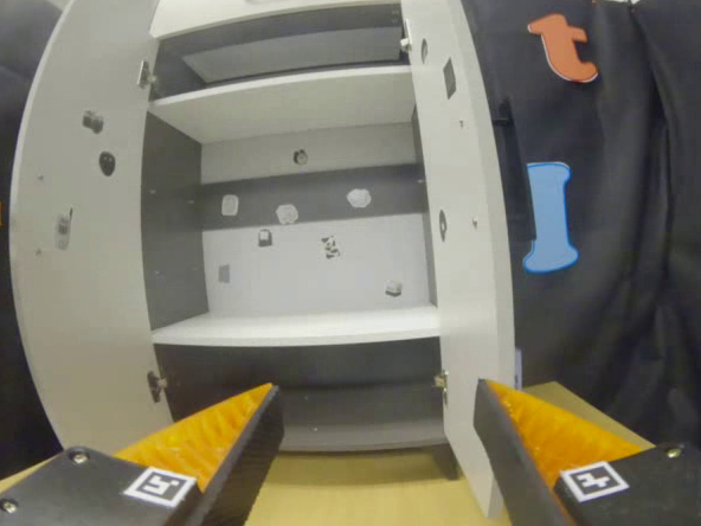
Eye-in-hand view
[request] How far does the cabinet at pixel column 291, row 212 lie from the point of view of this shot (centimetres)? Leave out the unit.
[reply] 83
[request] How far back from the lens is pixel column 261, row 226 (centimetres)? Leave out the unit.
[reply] 83
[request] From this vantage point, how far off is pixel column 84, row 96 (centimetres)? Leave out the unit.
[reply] 39
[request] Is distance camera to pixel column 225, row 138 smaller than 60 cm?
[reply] no
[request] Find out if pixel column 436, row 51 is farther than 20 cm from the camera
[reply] yes
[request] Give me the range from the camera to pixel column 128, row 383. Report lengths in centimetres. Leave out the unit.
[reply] 50
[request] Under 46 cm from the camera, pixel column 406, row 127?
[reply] no
